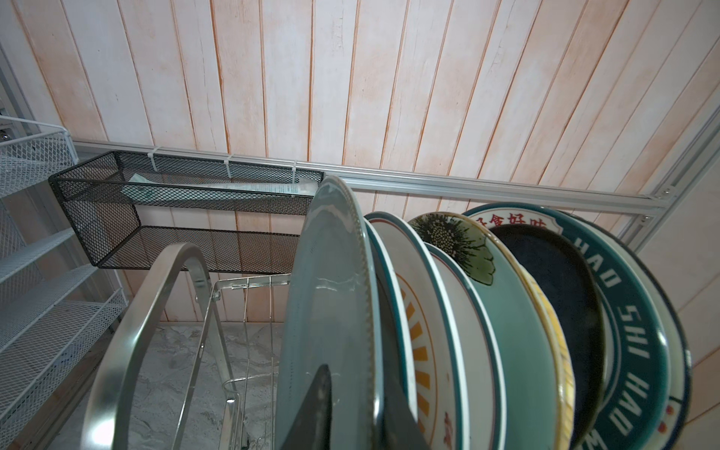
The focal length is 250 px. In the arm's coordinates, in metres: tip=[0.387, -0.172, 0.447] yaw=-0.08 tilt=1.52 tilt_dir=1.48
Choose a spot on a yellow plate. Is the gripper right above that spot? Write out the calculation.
Yellow plate: pixel (561, 366)
Where the gripper would land: (350, 378)
Gap right in the picture ~ 0.099 m
Gap up in the picture ~ 0.014 m
Picture right, in the arm's axes = (cos(yaw), sin(yaw)) = (cos(-0.08), sin(-0.08)) = (0.997, -0.080)
Picture up, in the arm's axes = (-sin(yaw), cos(yaw)) = (0.080, 0.997)
Move = gap right * picture right + gap up * picture up = 0.099 * (0.997, -0.080) + 0.014 * (0.080, 0.997) = (0.100, 0.006) m
Target = tip + move = (0.387, -0.172) + (0.100, 0.006) = (0.487, -0.166) m
Length of the move = sqrt(0.100**2 + 0.006**2) = 0.100 m
Lined up (within 0.02 m)? 0.100 >= 0.02, so no
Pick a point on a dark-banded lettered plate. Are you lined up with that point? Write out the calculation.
Dark-banded lettered plate: pixel (631, 331)
Where the gripper would land: (350, 378)
Gap right in the picture ~ 0.177 m
Gap up in the picture ~ 0.047 m
Picture right, in the arm's axes = (cos(yaw), sin(yaw)) = (cos(-0.08), sin(-0.08)) = (0.997, -0.080)
Picture up, in the arm's axes = (-sin(yaw), cos(yaw)) = (0.080, 0.997)
Move = gap right * picture right + gap up * picture up = 0.177 * (0.997, -0.080) + 0.047 * (0.080, 0.997) = (0.180, 0.033) m
Target = tip + move = (0.387, -0.172) + (0.180, 0.033) = (0.567, -0.139) m
Length of the move = sqrt(0.180**2 + 0.033**2) = 0.183 m
Lined up (within 0.02 m)? 0.183 >= 0.02, so no
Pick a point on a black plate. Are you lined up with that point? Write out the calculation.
Black plate: pixel (546, 264)
Where the gripper would land: (350, 378)
Gap right in the picture ~ 0.155 m
Gap up in the picture ~ 0.101 m
Picture right, in the arm's axes = (cos(yaw), sin(yaw)) = (cos(-0.08), sin(-0.08)) = (0.997, -0.080)
Picture up, in the arm's axes = (-sin(yaw), cos(yaw)) = (0.080, 0.997)
Move = gap right * picture right + gap up * picture up = 0.155 * (0.997, -0.080) + 0.101 * (0.080, 0.997) = (0.163, 0.088) m
Target = tip + move = (0.387, -0.172) + (0.163, 0.088) = (0.550, -0.084) m
Length of the move = sqrt(0.163**2 + 0.088**2) = 0.185 m
Lined up (within 0.02 m)? 0.185 >= 0.02, so no
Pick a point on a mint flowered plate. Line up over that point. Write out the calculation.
Mint flowered plate: pixel (506, 311)
Where the gripper would land: (350, 378)
Gap right in the picture ~ 0.091 m
Gap up in the picture ~ 0.047 m
Picture right, in the arm's axes = (cos(yaw), sin(yaw)) = (cos(-0.08), sin(-0.08)) = (0.997, -0.080)
Picture up, in the arm's axes = (-sin(yaw), cos(yaw)) = (0.080, 0.997)
Move = gap right * picture right + gap up * picture up = 0.091 * (0.997, -0.080) + 0.047 * (0.080, 0.997) = (0.094, 0.040) m
Target = tip + move = (0.387, -0.172) + (0.094, 0.040) = (0.481, -0.132) m
Length of the move = sqrt(0.094**2 + 0.040**2) = 0.102 m
Lined up already (within 0.02 m)? 0.102 >= 0.02, so no
